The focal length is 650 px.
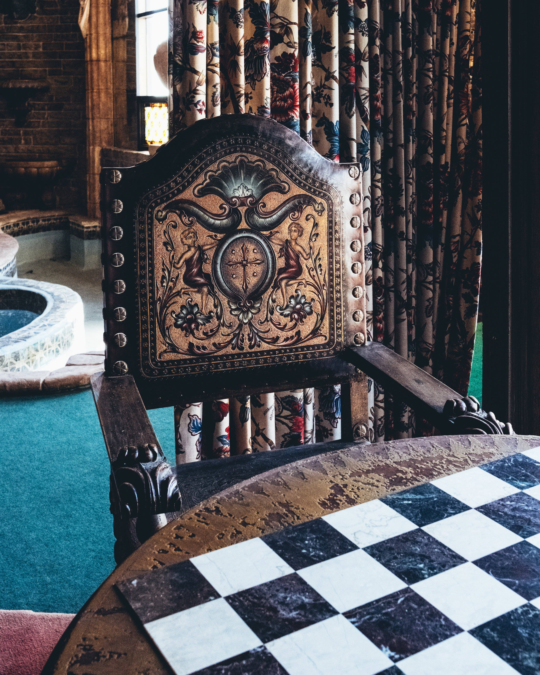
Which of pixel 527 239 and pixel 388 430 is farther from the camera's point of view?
pixel 388 430

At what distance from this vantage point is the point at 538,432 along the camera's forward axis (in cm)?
186

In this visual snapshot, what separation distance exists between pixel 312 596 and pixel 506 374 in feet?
4.80

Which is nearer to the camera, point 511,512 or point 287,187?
point 511,512

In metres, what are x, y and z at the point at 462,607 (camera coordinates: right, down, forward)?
(0.17, 0.23, 0.57)

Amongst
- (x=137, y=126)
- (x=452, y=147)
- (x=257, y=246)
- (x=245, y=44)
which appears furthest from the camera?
(x=137, y=126)

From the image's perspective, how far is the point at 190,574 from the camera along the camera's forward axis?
2.07 ft

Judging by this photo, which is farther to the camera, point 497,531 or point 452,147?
point 452,147

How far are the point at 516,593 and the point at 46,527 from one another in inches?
65.4

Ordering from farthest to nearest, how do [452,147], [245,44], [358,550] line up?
[452,147]
[245,44]
[358,550]

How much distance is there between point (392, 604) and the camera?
572mm

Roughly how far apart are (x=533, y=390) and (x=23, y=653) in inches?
57.1

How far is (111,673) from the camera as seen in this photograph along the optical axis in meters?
0.50

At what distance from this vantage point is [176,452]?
1696 millimetres

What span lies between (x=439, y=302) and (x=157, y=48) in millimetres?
6037

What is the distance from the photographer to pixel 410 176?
2014 millimetres

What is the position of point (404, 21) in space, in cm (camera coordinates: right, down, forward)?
(39, -92, 191)

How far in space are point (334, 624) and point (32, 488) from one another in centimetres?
187

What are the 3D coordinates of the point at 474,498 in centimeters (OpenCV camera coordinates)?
(24, 19, 77)

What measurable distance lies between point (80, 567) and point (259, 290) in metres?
0.93

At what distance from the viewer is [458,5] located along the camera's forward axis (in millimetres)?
1983

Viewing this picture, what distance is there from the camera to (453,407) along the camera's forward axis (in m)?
1.05

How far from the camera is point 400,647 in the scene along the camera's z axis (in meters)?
0.52
